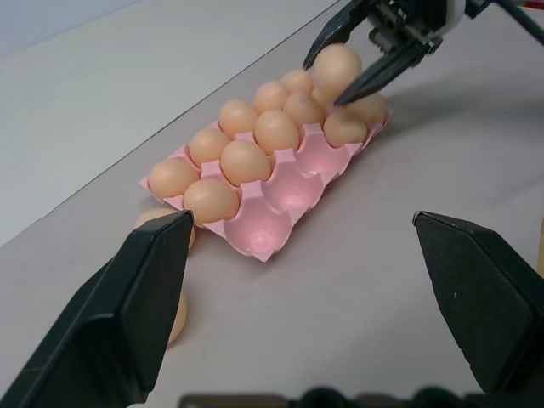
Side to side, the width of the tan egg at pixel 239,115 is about 3.8 centimetres.
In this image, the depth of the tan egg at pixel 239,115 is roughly 31.3 centimetres.
